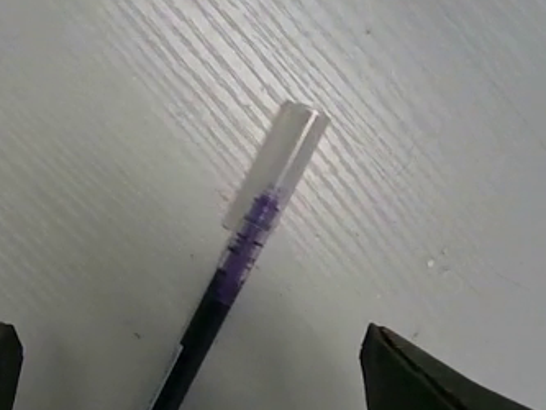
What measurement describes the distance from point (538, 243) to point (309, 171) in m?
0.078

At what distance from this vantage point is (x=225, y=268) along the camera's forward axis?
0.659 ft

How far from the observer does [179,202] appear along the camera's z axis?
203 millimetres

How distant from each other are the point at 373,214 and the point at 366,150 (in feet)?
0.066

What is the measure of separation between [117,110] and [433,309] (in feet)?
0.392

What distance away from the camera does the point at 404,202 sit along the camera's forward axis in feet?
0.688

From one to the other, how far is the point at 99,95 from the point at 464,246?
0.125m

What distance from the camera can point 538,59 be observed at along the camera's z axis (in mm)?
213

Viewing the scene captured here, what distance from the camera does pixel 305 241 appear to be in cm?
20.7

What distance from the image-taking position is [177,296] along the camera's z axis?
0.667 feet

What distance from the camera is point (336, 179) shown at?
207 mm

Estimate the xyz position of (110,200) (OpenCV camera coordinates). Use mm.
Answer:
(-51, -1, 200)

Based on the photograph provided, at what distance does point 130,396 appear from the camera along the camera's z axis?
7.97 inches

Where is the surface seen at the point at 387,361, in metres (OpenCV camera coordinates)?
(0.023, 0.032, 0.131)

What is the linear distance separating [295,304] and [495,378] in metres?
0.072

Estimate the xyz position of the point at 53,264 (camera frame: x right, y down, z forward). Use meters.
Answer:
(-0.070, 0.019, 0.199)

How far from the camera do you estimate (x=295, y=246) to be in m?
0.207

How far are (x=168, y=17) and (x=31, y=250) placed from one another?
0.084m
